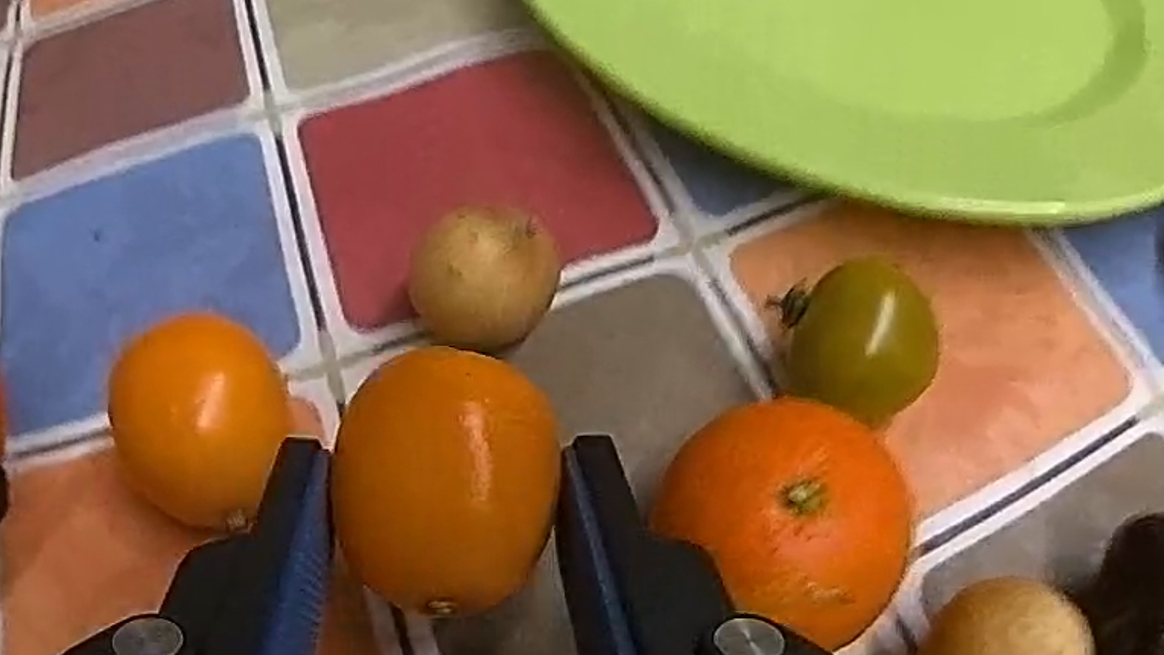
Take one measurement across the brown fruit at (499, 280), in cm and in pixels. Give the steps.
True span: about 2.6 cm
Opposite edges: (409, 263), (556, 292)
Span in pixels = sqrt((556 - 409)^2 + (292 - 263)^2) = 150 px
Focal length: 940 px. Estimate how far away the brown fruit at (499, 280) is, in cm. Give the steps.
Depth = focal length * true span / span in pixels = 940 * 2.6 / 150 = 16.3 cm
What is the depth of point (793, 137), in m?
0.18
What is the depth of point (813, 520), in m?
0.11
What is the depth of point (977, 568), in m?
0.13
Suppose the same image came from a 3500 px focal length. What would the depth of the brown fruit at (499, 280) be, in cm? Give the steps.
Depth = focal length * true span / span in pixels = 3500 * 2.6 / 150 = 60.7 cm
